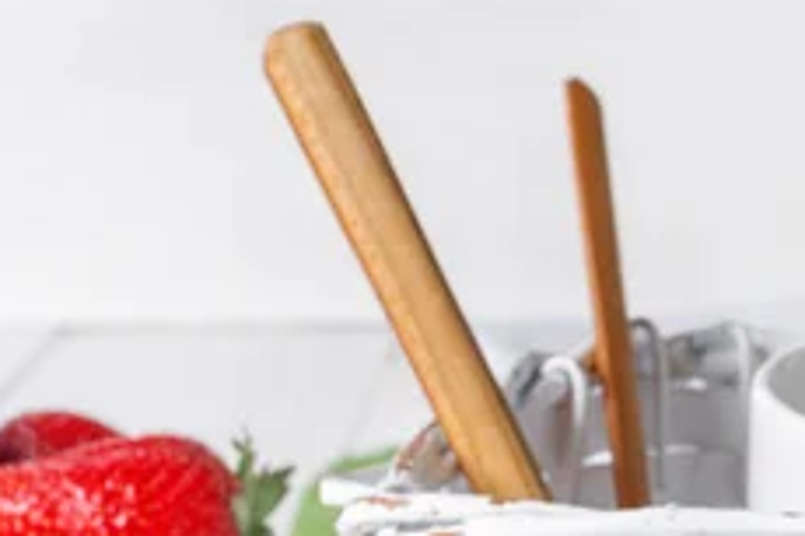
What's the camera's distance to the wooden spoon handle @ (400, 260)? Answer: It's 66.9 centimetres away.
